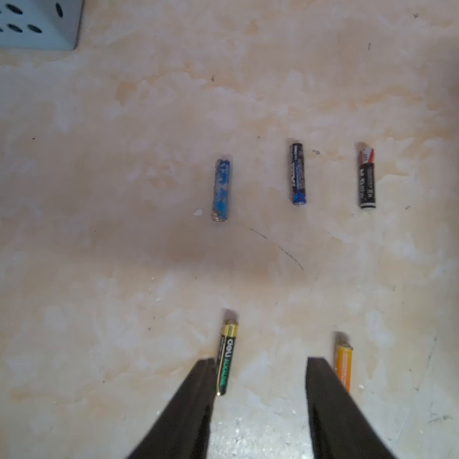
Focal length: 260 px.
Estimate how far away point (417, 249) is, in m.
0.189
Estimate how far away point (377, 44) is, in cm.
21.2
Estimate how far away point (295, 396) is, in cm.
17.7
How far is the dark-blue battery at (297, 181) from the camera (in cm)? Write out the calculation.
Actual span ≈ 4.4 cm
Edge pixels: (296, 143), (299, 205)
Span in pixels = √((299 - 296)² + (205 - 143)²) = 62 px
Depth = focal length × actual span / span in pixels = 260 × 4.4 / 62 = 18.5 cm
